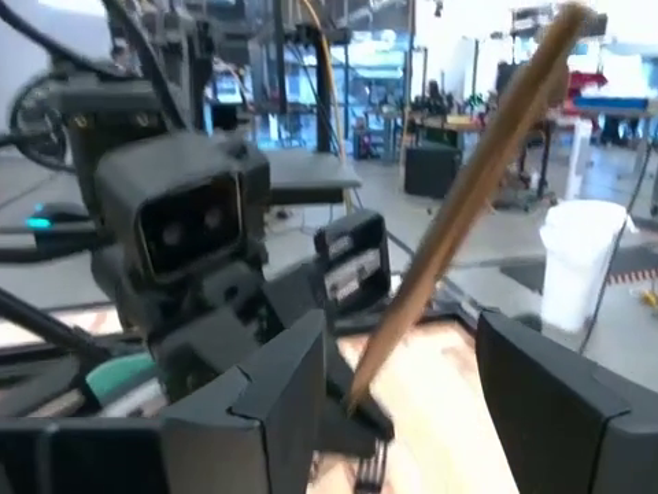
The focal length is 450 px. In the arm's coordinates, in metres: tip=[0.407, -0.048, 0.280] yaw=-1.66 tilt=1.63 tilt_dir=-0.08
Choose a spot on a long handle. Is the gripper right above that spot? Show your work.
Long handle: pixel (414, 288)
Spot straight below the gripper: (407, 324)
Error right in the picture ≈ 0.001 m
Error up in the picture ≈ -0.006 m (measured in the arm's xy plane; from this camera angle, the point appears above the landing spot)
Picture right, in the arm's axes = (cos(yaw), sin(yaw)) = (cos(-1.66), sin(-1.66)) = (-0.089, -0.996)
Picture up, in the arm's axes = (-sin(yaw), cos(yaw)) = (0.996, -0.089)
Move = error right × picture right + error up × picture up = 0.001 × (-0.089, -0.996) + (-0.006) × (0.996, -0.089) = (-0.006, 0.000) m
Target = tip + move = (0.407, -0.048) + (-0.006, 0.000) = (0.401, -0.048) m
Distance to move = √((-0.006)² + 0.000²) = 0.006 m
Lined up (within 0.02 m)? 0.006 < 0.02, so yes
